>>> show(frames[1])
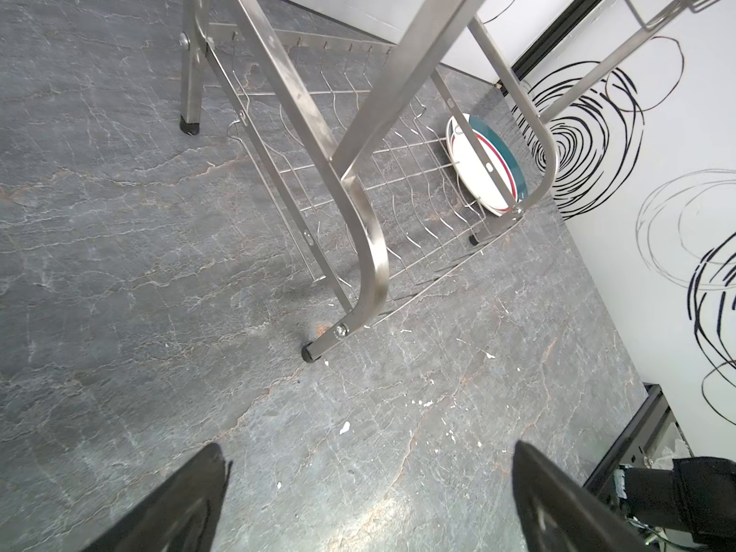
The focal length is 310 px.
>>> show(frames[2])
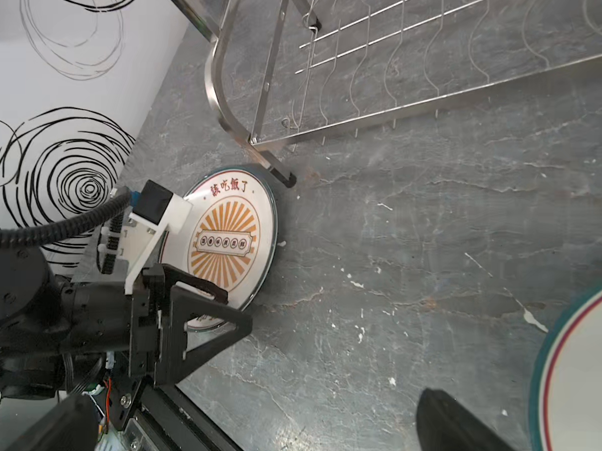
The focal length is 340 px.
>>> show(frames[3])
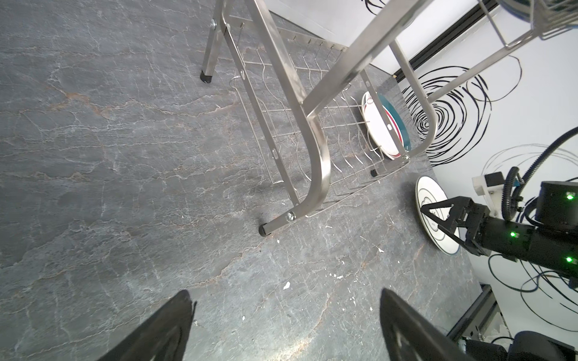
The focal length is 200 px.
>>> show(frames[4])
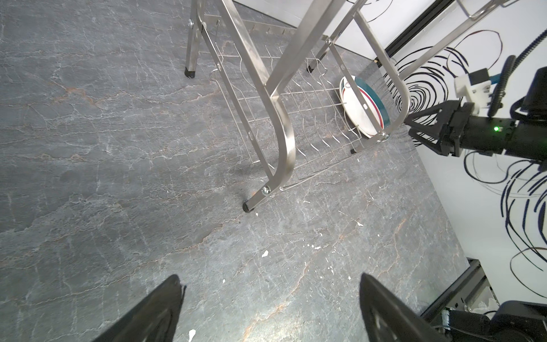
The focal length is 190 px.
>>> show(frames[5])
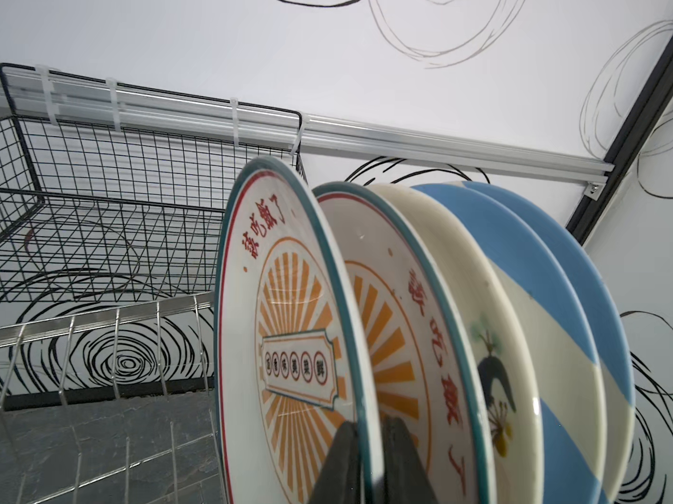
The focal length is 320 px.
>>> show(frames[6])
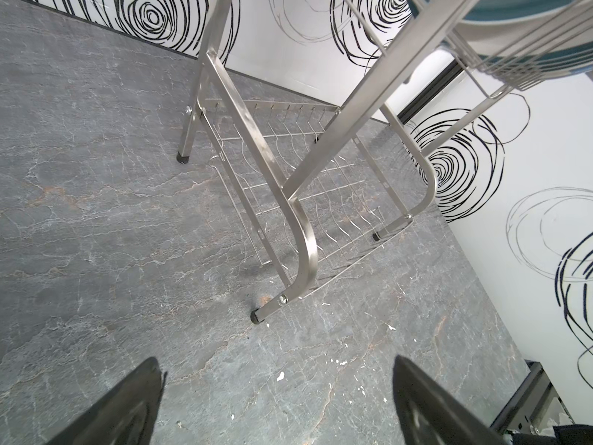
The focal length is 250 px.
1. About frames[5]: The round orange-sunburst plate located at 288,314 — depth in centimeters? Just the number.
16.3
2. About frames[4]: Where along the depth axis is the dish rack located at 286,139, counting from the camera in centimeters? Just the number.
16.9
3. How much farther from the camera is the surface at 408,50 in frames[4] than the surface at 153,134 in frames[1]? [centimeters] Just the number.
44.2
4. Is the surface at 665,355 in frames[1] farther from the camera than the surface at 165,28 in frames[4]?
yes
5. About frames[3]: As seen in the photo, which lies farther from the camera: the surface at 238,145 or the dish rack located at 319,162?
surface at 238,145
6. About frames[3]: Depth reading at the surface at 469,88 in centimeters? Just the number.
64.3
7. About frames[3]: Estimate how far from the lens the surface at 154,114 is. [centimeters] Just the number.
24.7
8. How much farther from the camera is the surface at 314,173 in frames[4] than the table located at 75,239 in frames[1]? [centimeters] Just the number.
16.0
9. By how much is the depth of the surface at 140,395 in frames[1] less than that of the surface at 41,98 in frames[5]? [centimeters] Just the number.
11.5
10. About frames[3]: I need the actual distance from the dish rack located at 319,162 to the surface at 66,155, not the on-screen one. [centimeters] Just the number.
23.6
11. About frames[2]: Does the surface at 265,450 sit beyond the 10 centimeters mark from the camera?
yes
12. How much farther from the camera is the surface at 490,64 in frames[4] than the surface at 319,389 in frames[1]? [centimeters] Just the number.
27.5
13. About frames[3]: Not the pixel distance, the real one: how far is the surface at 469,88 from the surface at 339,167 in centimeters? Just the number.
58.5
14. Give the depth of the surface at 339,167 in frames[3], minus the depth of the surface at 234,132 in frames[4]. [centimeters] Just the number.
8.6
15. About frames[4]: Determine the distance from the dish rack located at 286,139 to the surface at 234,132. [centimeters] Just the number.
17.5
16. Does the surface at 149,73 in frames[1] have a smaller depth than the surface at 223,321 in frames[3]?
no
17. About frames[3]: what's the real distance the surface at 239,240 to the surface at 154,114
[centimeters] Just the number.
17.7
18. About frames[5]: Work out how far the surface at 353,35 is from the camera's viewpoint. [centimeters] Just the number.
36.1
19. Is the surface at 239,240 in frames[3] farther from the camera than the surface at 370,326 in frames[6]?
no
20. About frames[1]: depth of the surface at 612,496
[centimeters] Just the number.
40.7
